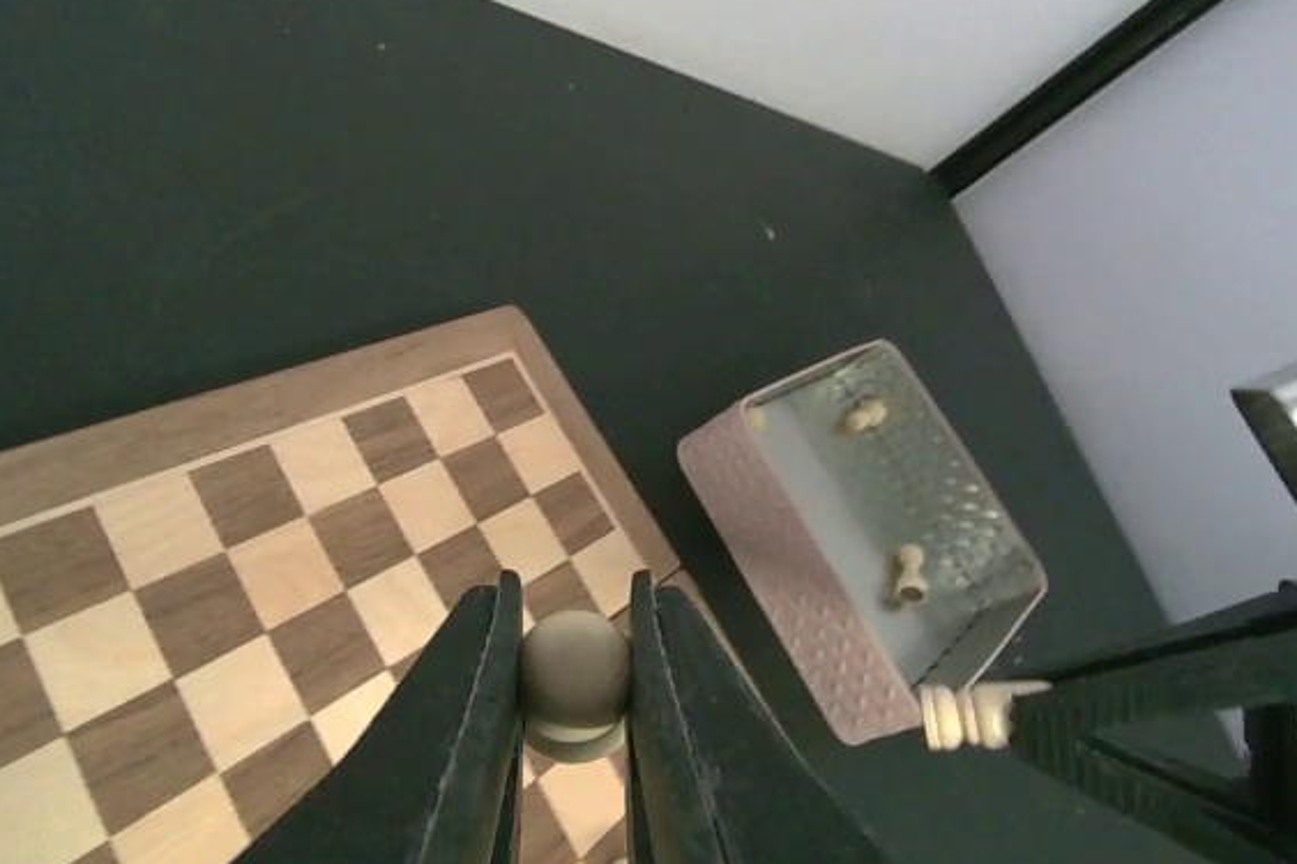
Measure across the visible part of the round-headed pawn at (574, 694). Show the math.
Real size ≈ 1.5 cm
Endpoints: (574, 611), (574, 761)
Apparent size = 761 − 611 = 150 px
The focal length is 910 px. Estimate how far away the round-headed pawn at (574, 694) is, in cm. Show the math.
Distance from the camera = focal length × real size ÷ apparent size = 910 × 1.5 ÷ 150 = 9.1 cm
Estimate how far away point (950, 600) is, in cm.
53.5
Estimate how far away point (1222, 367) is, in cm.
72.7
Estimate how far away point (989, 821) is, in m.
0.460
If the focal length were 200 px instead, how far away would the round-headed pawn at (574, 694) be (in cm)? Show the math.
Distance from the camera = focal length × real size ÷ apparent size = 200 × 1.5 ÷ 150 = 2.0 cm
